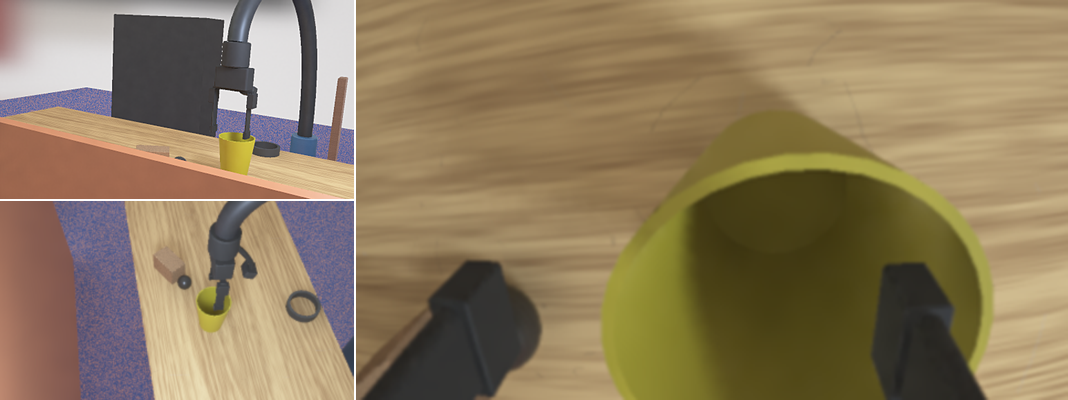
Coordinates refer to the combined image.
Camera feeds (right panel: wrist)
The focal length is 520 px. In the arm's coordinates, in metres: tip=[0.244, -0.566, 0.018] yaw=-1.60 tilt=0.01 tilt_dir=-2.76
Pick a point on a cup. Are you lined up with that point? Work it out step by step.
Cup: pixel (780, 298)
Going straight down, the gripper lands at: (713, 169)
Gap right in the image ~ 0.025 m
Gap up in the image ~ -0.041 m
Image right, in the arm's axes = (cos(yaw), sin(yaw)) = (cos(-1.60), sin(-1.60)) = (-0.029, -1.000)
Image up, in the arm's axes = (-sin(yaw), cos(yaw)) = (1.000, -0.029)
Move = gap right * image right + gap up * image up = 0.025 * (-0.029, -1.000) + (-0.041) * (1.000, -0.029) = (-0.042, -0.024) m
Goal = tip + move = (0.244, -0.566) + (-0.042, -0.024) = (0.202, -0.590) m
Distance to move = sqrt((-0.042)**2 + (-0.024)**2) = 0.048 m
Lined up (within 0.02 m)? 0.048 >= 0.02, so no
